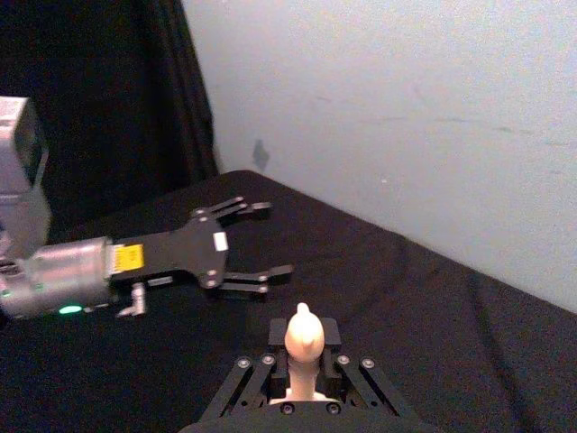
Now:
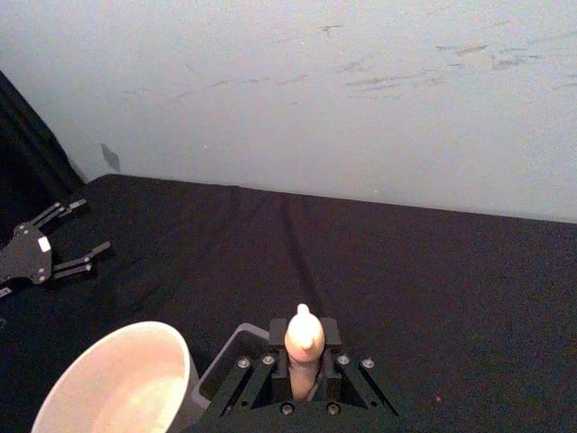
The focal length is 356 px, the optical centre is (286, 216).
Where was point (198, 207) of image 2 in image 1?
[353, 243]
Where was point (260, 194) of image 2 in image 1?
[434, 255]
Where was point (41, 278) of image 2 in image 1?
[210, 283]
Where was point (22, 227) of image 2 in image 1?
[200, 212]
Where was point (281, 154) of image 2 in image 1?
[491, 222]
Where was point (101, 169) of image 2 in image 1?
[243, 163]
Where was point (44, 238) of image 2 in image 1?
[221, 234]
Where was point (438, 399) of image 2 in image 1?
out of view
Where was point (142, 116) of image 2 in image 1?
[323, 127]
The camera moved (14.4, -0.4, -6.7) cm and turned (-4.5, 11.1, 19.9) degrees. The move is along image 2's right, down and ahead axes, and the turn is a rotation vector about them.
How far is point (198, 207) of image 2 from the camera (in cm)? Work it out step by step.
Same point in image 1: (353, 243)
Lens distortion: small
Corrected for the turn = (353, 243) rotated by (4.5, -11.1, -19.9) degrees = (285, 203)
Disparity in x = 285 − 198 = 87 px
Pixels from centre = 285 − 286 = -1 px
Depth = (focal length × move right − pixels from centre × move ahead) / disparity = (356 × 14.4 − (-1) × (-6.7)) / 87 = (5126.4 − 6.7) / 87 = 5119.7 / 87 = 58.8 cm
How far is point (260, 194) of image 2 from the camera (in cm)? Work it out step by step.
Same point in image 1: (434, 255)
Lens distortion: small
Corrected for the turn = (434, 255) rotated by (4.5, -11.1, -19.9) degrees = (359, 188)
Disparity in x = 359 − 260 = 99 px
Pixels from centre = 359 − 286 = 73 px
Depth = (focal length × move right − pixels from centre × move ahead) / disparity = (356 × 14.4 − 73 × (-6.7)) / 99 = (5126.4 − (-489.1)) / 99 = 5615.5 / 99 = 56.7 cm
